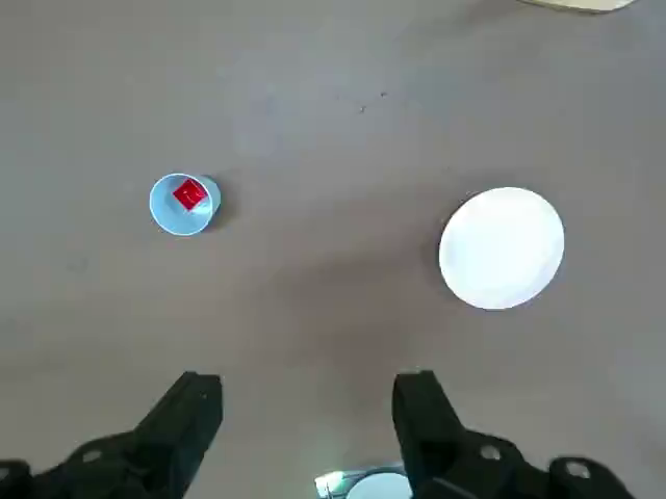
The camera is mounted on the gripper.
[INFO] Euclidean distance the red block at [188, 195] to pixel [244, 241] (cm): 11
[INFO] depth reading for pixel [230, 389] (cm): 65
[INFO] nearer to lens (pixel [172, 161] / pixel [266, 362]): pixel [172, 161]
[INFO] the red block at [188, 195] or pixel [462, 384] in front: red block at [188, 195]
[INFO] pixel [625, 111] distance from lens (cm): 55
[INFO] Euclidean pixel [266, 362]–pixel [230, 389] (cm): 8
[INFO] pixel [532, 81] camera range (cm): 54
[INFO] pixel [244, 241] distance to camera (cm): 59
